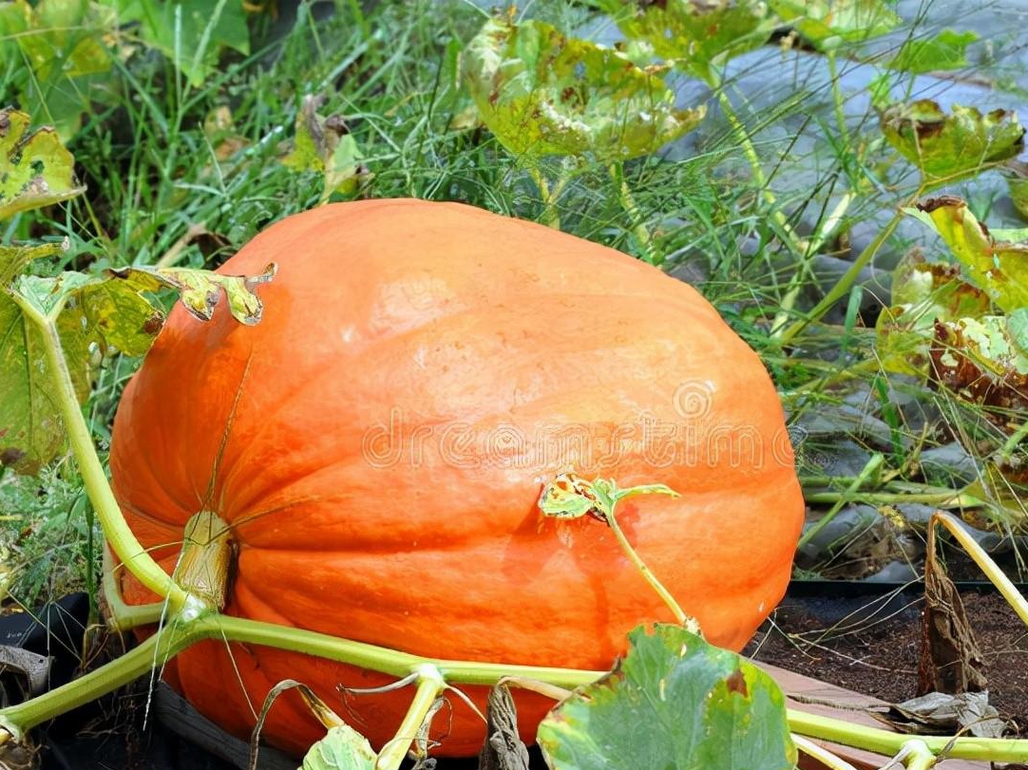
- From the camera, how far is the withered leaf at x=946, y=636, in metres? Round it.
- 2.01 m.
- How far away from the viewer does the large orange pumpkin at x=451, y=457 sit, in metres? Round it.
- 1.87 m.
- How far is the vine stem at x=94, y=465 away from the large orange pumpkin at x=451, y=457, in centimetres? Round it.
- 34 cm.
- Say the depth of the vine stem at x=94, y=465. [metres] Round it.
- 1.87 m.
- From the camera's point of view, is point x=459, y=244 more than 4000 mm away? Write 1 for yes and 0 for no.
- 0
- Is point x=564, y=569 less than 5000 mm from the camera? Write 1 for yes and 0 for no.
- 1
